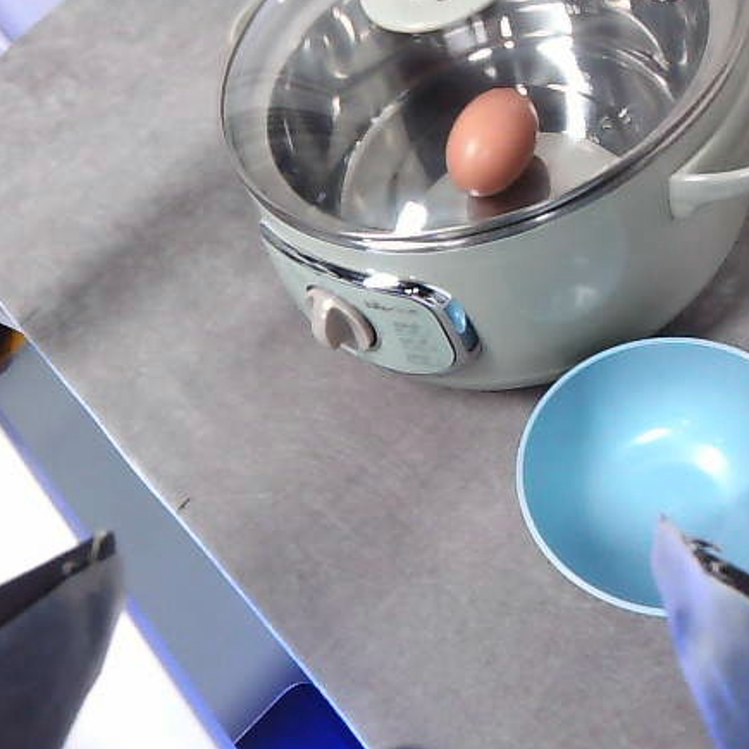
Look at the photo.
Please state where the brown egg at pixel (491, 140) is relative to the camera as three numbers (x, y, z) in millimeters, using axes x right, y forward, z up.

(47, 380, 129)

